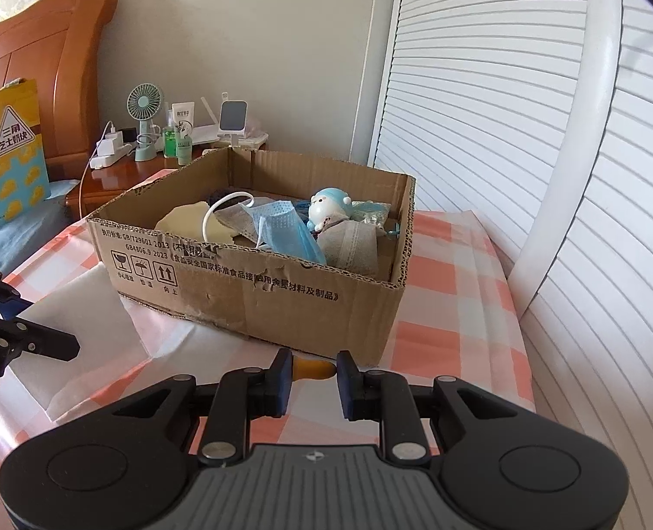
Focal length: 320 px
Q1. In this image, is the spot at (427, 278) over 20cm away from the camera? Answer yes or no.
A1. yes

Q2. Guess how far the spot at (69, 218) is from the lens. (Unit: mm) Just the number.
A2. 577

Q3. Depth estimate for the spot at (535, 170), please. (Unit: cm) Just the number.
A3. 34.9

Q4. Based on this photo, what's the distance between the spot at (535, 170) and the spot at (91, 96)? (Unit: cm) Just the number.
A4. 102.1

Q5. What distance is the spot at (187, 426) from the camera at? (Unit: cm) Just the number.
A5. 7.0

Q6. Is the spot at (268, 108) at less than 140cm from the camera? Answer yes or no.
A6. yes

